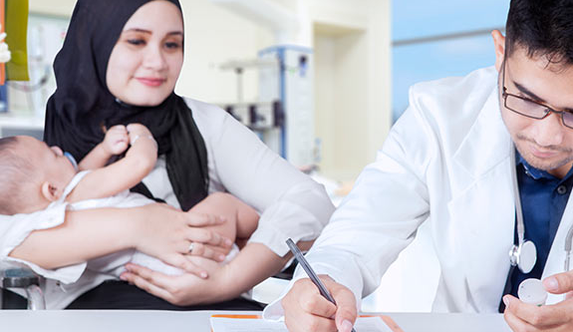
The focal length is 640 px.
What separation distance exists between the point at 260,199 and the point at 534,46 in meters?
0.64

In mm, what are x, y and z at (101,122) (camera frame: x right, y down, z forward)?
(-363, -86, 1249)

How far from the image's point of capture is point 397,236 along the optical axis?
3.98 ft

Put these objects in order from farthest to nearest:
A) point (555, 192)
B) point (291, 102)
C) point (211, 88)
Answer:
point (291, 102)
point (211, 88)
point (555, 192)

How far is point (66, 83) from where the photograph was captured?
1212mm

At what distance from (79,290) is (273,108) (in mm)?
1125

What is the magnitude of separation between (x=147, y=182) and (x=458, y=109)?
646 millimetres

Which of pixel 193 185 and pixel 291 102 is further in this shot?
pixel 291 102

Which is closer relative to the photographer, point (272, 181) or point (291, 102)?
point (272, 181)

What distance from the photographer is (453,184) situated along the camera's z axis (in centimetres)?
122

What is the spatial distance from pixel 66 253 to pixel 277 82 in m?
1.76

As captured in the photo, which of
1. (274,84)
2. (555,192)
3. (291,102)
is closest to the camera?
(555,192)

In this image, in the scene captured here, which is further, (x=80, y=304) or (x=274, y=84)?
(x=274, y=84)

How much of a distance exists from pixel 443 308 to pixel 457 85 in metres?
0.46

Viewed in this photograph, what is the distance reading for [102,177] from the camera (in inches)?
47.9

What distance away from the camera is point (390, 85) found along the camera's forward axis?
525 centimetres

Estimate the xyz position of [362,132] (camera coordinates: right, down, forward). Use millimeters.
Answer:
(451, -202, 3784)

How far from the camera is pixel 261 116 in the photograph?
2178mm

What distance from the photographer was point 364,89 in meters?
4.24

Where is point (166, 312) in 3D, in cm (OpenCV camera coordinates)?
(-19, 23, 100)

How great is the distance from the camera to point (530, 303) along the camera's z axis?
813 mm

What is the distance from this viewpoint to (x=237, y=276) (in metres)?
1.27

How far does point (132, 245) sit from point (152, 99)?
0.94ft
